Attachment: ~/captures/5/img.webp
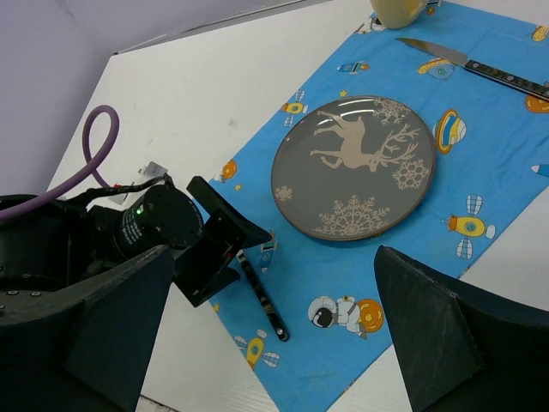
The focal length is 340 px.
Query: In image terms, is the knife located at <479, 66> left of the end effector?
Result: No
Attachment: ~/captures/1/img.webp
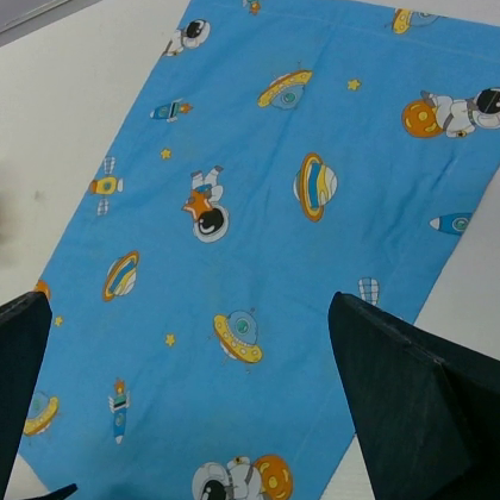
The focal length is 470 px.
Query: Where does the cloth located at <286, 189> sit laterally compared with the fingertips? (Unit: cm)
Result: 8.8 cm right
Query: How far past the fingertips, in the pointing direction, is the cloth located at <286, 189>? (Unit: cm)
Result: 22.6 cm
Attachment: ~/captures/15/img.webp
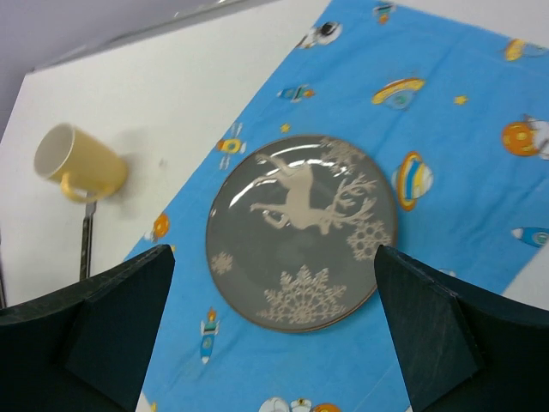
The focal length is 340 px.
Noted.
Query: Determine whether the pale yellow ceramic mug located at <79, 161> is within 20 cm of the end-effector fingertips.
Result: No
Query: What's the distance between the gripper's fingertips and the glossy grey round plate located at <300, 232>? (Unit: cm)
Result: 21.8 cm
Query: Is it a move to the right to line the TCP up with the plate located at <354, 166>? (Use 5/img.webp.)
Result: Yes
